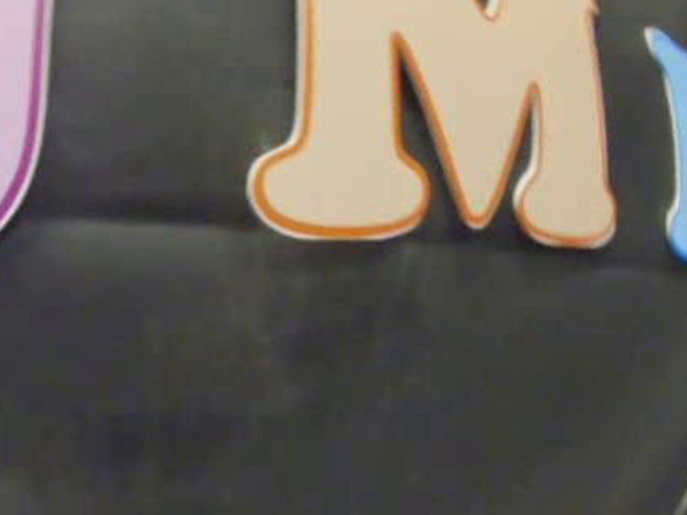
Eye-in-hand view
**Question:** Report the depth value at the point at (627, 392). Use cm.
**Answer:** 45.4

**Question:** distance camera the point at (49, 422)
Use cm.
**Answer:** 23.9

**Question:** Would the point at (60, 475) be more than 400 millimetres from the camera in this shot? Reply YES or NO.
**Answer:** NO

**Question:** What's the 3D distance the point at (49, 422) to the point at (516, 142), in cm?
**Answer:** 35.1

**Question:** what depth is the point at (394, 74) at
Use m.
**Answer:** 0.309

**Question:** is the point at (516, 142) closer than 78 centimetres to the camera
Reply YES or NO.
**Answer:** YES

